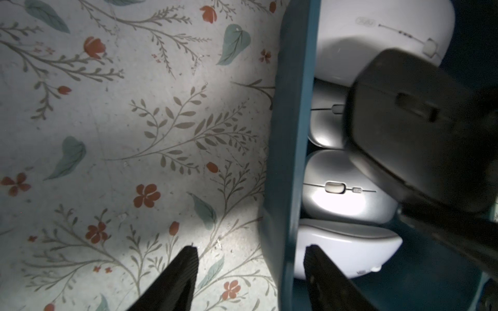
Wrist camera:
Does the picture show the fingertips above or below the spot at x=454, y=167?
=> Below
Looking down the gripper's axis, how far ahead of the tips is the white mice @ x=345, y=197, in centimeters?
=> 4.5 centimeters
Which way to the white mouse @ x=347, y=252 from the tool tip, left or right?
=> Right
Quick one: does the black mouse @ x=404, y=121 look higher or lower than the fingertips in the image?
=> Higher
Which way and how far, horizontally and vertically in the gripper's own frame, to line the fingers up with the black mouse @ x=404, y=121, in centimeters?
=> Right 6.6 centimeters and up 6.7 centimeters
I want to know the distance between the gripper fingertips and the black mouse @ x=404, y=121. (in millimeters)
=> 94 millimeters
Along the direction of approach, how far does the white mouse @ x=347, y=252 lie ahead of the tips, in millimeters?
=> 18 millimeters
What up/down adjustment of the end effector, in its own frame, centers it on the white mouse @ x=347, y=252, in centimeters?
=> Down 2.5 centimeters
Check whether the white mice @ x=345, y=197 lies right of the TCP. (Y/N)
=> Y
